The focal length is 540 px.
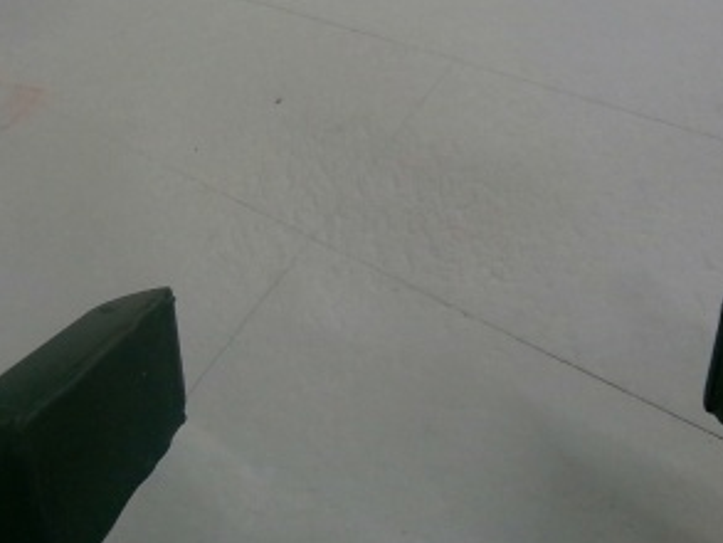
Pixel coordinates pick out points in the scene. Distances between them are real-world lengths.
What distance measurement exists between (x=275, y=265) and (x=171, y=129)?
0.263 ft

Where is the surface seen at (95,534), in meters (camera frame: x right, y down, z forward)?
(-0.033, 0.032, 0.067)

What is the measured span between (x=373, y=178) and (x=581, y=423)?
0.327 feet

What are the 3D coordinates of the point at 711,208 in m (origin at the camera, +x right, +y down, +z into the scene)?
(0.105, -0.019, 0.154)

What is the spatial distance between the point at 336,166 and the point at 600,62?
0.10 metres

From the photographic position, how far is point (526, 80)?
194mm

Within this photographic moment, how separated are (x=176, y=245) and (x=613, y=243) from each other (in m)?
0.14

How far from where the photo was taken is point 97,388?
0.07 meters

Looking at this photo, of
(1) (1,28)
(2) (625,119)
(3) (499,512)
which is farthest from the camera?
(1) (1,28)

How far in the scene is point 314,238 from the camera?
17.3cm

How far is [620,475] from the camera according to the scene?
0.12m

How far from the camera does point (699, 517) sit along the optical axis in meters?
0.12

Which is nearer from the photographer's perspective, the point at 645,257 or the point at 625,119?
the point at 645,257

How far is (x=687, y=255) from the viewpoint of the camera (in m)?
0.15

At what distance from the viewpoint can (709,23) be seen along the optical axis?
0.635ft

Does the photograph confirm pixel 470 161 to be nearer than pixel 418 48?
Yes

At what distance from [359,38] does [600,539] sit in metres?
0.20

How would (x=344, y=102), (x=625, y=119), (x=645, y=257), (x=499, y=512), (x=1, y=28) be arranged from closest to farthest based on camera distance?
(x=499, y=512) → (x=645, y=257) → (x=625, y=119) → (x=344, y=102) → (x=1, y=28)

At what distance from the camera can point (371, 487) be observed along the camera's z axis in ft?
0.44

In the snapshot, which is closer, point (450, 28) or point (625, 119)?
point (625, 119)

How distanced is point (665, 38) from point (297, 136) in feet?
0.47

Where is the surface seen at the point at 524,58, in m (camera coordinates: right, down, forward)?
(0.062, -0.081, 0.200)

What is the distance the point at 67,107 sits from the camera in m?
0.23
